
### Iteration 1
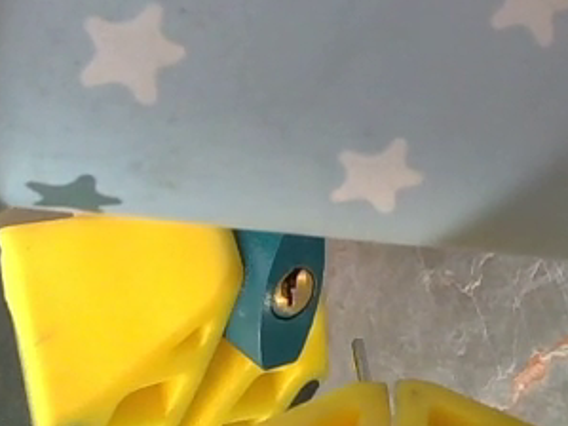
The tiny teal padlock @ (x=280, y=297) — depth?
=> Approx. 11.5cm.
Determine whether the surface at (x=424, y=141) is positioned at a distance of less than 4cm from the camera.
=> No.
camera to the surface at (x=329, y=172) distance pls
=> Approx. 6.0cm.

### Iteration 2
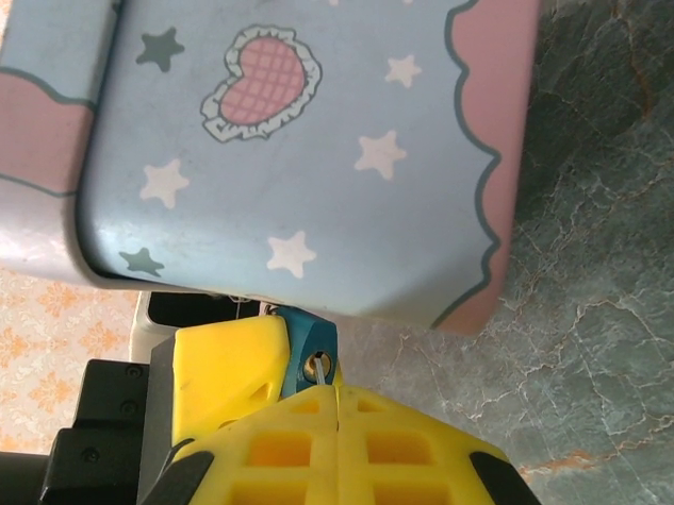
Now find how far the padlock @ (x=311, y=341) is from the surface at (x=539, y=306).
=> Approx. 9.2cm.
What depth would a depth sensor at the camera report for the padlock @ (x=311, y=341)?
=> Approx. 11.1cm.

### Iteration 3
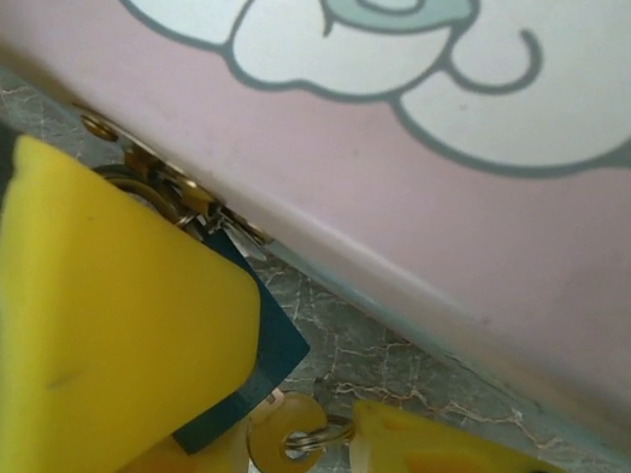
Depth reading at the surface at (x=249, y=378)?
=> Approx. 6.9cm.
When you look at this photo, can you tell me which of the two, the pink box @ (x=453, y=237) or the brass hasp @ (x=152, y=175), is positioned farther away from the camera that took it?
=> The brass hasp.
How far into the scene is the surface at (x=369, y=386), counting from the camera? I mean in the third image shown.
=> Approx. 12.6cm.
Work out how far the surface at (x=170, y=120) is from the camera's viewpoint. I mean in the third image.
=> Approx. 4.5cm.

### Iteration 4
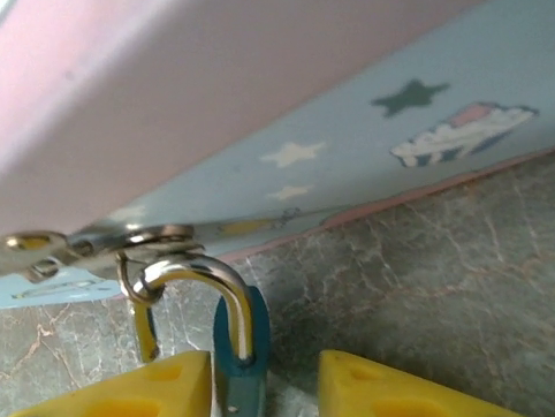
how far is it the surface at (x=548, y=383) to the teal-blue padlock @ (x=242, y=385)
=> Approx. 5.3cm.
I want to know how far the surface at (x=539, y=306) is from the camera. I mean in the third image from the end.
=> Approx. 15.3cm.
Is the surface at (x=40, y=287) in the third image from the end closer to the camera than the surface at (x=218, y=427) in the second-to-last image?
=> No.
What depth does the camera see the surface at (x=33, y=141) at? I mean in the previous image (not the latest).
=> Approx. 4.0cm.
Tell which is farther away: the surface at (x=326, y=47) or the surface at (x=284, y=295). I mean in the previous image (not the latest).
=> The surface at (x=284, y=295).
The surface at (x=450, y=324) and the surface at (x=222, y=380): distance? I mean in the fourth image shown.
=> Approx. 4.5cm.
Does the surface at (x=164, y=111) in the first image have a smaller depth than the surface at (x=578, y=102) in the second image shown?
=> Yes.
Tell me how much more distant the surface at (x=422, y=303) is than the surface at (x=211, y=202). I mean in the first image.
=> Approx. 17.0cm.
